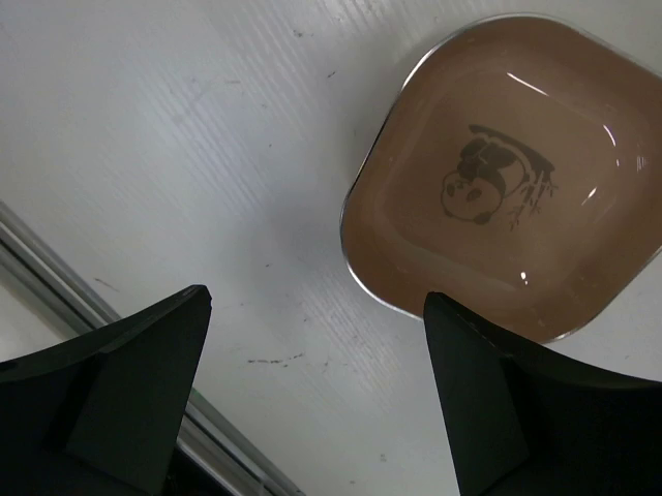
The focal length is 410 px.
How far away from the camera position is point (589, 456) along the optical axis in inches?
2.29

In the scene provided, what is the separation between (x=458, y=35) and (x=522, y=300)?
0.145 meters

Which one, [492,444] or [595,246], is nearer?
[492,444]

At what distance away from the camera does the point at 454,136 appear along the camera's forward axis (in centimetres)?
20.4

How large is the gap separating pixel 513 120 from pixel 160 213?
0.198 m

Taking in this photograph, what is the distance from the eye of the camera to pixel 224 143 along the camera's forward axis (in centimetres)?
21.7

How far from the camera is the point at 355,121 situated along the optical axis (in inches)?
8.14

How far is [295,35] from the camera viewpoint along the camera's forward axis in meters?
0.192

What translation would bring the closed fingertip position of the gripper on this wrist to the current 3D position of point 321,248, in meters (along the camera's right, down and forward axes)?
(0.000, -0.019, 0.091)

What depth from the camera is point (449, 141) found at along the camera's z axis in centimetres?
20.5

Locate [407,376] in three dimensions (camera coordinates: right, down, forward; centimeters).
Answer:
(5.2, 8.6, 27.8)

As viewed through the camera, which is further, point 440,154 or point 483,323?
point 440,154

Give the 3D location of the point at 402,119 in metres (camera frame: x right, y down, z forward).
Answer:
(0.035, -0.064, 0.196)

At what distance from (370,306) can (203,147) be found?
13.6 cm

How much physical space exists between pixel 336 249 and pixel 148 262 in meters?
0.119

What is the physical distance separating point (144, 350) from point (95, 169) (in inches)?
6.73

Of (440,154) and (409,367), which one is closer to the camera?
(440,154)

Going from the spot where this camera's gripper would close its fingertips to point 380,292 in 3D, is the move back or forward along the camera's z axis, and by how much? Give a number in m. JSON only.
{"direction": "forward", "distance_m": 0.062}

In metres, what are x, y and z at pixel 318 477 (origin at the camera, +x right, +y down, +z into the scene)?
(-0.011, 0.187, 0.333)

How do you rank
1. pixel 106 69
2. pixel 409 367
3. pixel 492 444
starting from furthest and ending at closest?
pixel 409 367, pixel 106 69, pixel 492 444

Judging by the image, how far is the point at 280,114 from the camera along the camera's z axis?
20.8 cm

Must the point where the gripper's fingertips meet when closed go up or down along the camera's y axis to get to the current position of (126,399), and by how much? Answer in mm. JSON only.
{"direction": "down", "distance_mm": 17}

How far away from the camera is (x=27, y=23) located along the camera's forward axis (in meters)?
0.198

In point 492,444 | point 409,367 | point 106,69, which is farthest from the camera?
point 409,367

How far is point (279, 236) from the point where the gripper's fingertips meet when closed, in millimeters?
96

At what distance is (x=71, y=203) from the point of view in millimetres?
239

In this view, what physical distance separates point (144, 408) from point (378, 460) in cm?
26.4
